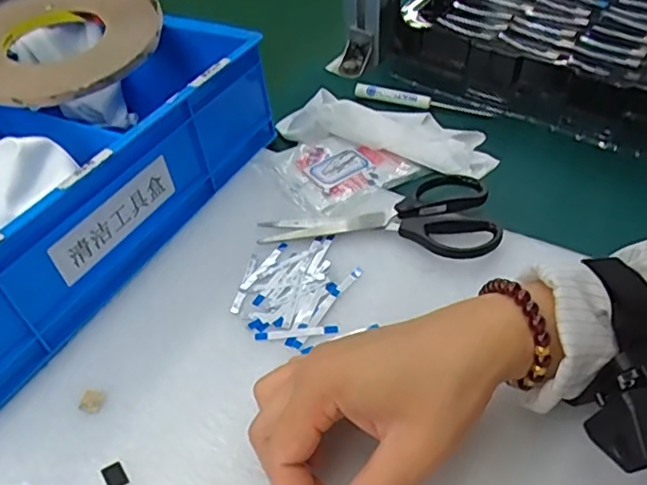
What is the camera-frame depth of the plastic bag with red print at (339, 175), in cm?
46.7
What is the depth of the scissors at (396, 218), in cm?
42.4
